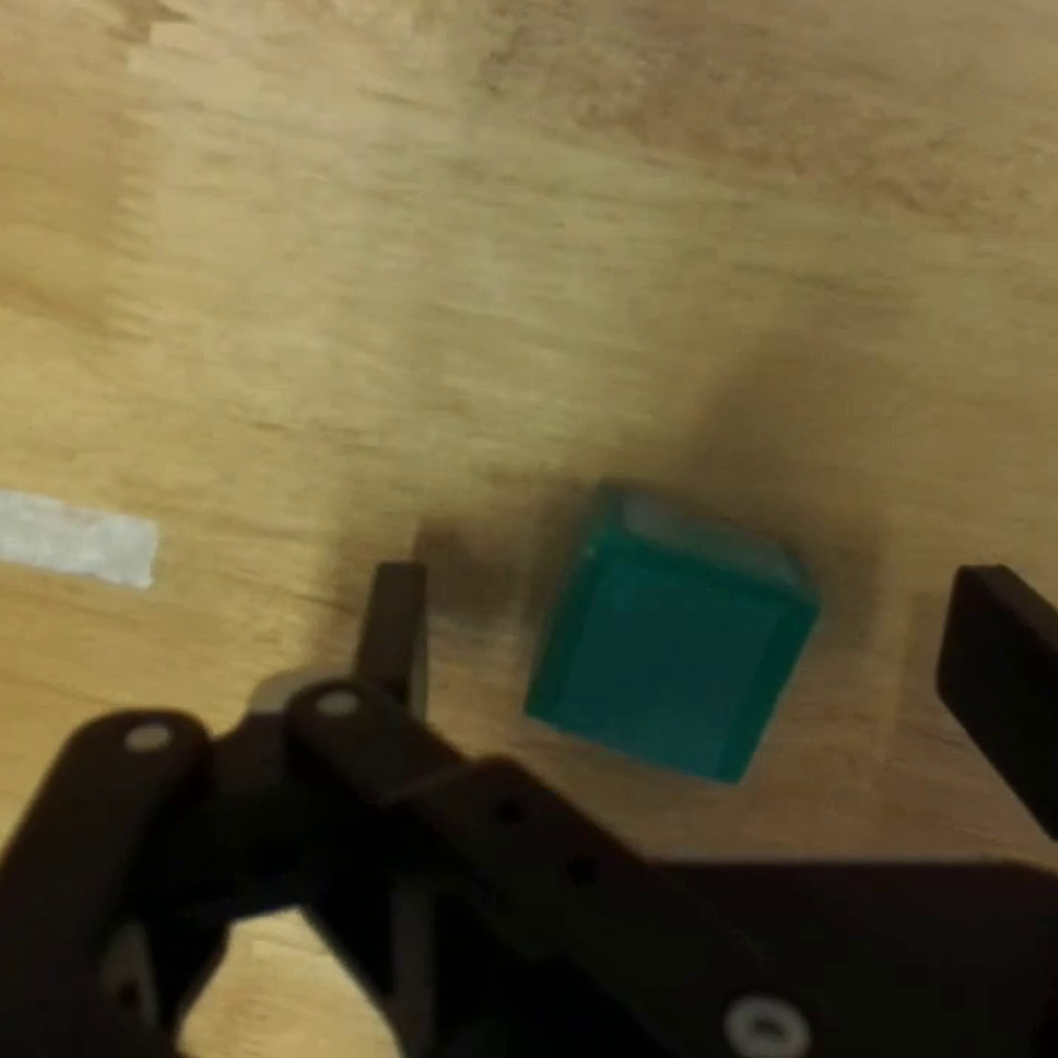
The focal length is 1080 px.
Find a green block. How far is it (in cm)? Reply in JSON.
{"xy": [673, 663], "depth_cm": 15.5}
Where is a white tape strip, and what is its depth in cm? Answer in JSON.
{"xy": [47, 531], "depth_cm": 18.6}
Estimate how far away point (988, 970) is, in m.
0.084
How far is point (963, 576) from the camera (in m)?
0.157
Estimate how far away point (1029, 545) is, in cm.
16.6
